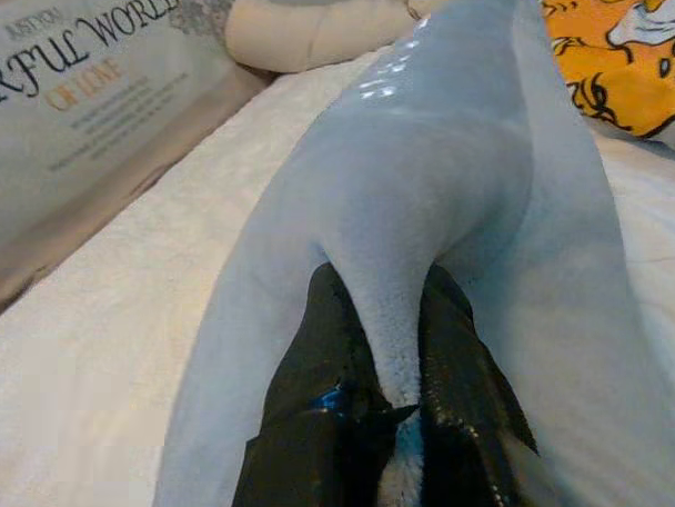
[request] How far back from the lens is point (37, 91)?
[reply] 80.3 cm.
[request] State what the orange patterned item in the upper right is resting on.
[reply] On the white bedding
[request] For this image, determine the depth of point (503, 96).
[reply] 17.9 cm.
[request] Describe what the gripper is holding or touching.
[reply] The gripper is pinching a fold of soft, light blue-grey fabric.
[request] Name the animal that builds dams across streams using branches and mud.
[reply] Beavers build dams across streams using branches and mud.
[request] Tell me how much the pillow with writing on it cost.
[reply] I can't tell the pillow's price from a photo.
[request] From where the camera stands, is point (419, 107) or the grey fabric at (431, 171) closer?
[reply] The grey fabric at (431, 171).
